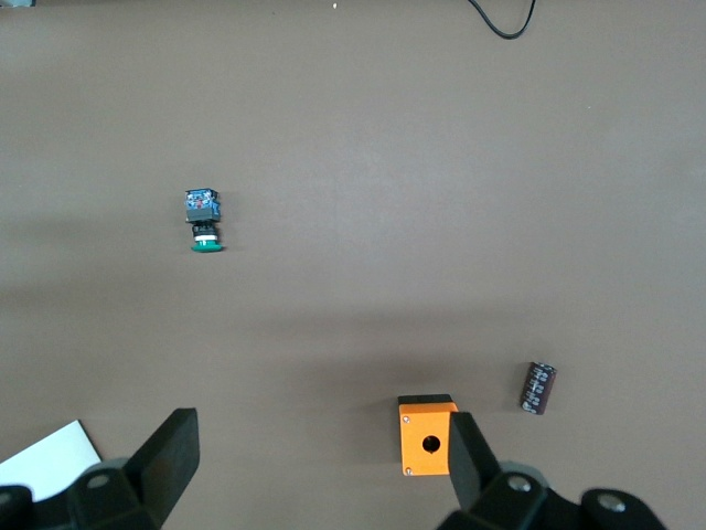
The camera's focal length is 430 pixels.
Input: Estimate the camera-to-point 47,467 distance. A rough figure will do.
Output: 53 cm
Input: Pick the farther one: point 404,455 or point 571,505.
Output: Point 404,455
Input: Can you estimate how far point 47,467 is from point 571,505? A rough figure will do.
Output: 64 cm
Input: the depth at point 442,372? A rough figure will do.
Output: 58 cm
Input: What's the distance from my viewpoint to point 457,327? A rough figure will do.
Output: 57 cm
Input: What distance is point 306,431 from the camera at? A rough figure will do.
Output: 59 cm
